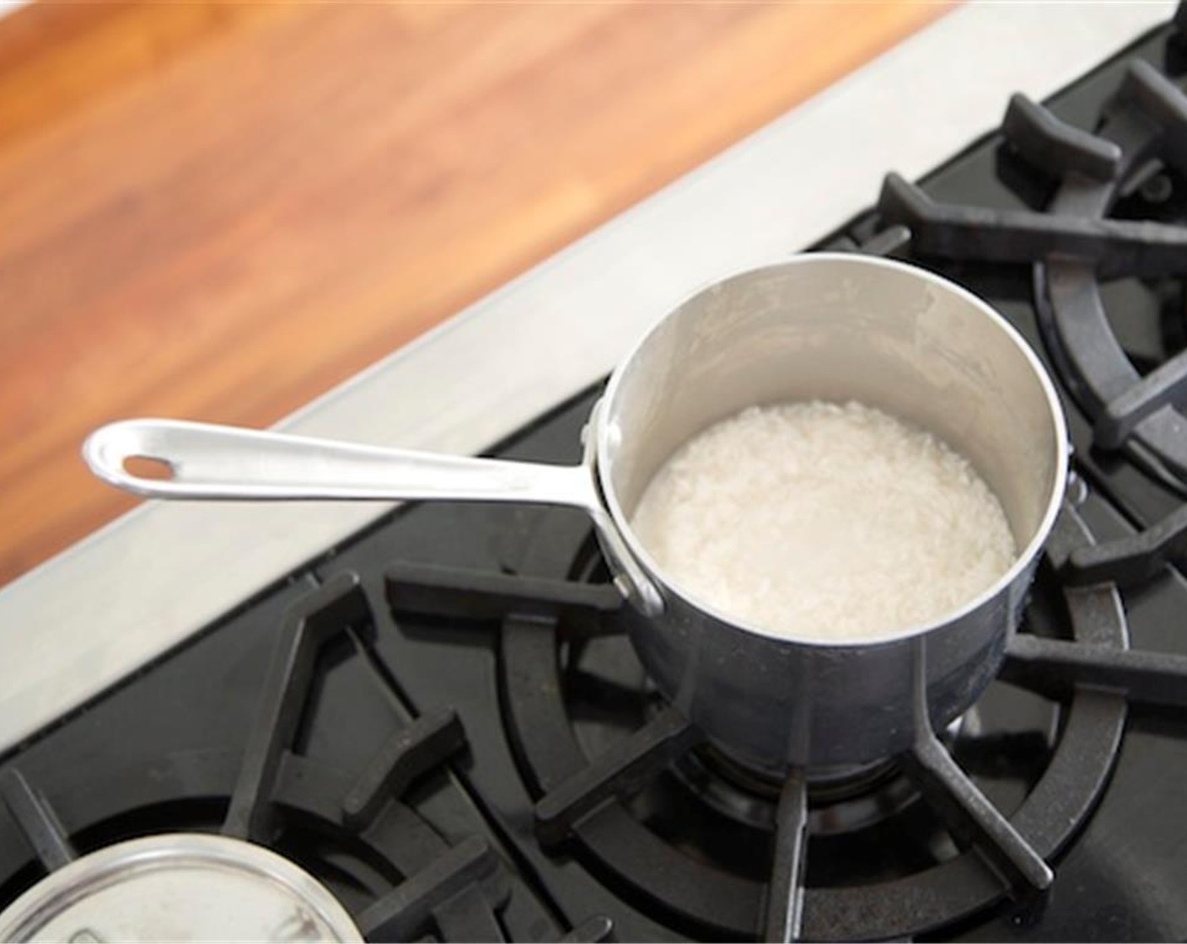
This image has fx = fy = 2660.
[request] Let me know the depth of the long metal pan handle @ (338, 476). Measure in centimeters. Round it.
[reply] About 91 cm
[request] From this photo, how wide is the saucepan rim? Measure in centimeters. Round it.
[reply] About 16 cm
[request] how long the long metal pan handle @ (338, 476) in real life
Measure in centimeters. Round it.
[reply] About 18 cm
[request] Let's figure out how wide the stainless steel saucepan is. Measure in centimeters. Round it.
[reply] About 17 cm
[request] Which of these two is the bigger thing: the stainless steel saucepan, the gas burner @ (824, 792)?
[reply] The stainless steel saucepan
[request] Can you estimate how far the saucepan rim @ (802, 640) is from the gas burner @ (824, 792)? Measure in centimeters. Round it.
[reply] About 15 cm
